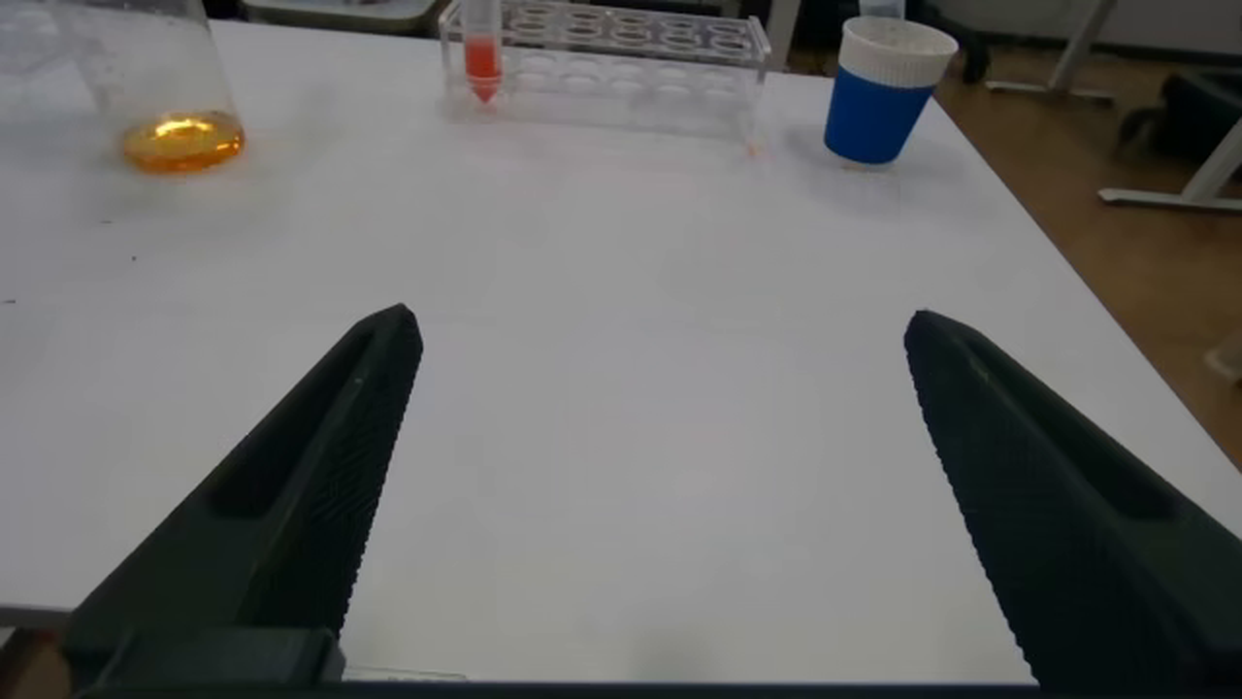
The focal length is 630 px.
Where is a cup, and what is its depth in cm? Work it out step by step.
Location: (899, 51)
Opposite edges: (836, 83), (925, 100)
Span in pixels = √((925 - 836)² + (100 - 83)²) = 91 px
Actual span ≈ 6.3 cm
Distance from the camera = focal length · actual span / span in pixels = 630 · 6.3 / 91 = 43.6 cm
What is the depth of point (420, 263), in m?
0.360
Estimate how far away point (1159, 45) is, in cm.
322.2
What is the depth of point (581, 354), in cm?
31.8
